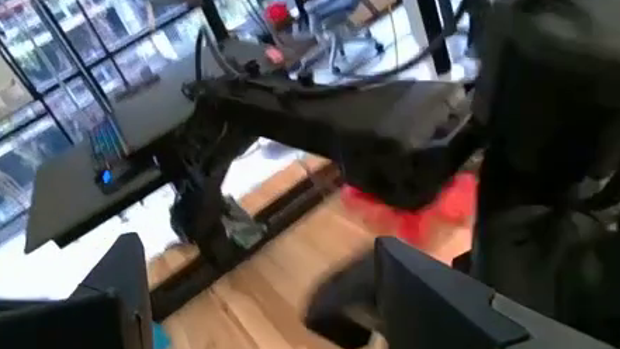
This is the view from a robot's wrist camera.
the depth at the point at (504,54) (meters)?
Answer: 0.190 meters
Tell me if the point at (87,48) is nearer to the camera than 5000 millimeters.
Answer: yes
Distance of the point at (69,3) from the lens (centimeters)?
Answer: 296.8 centimeters
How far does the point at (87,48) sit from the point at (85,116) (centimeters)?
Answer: 47.9 centimeters
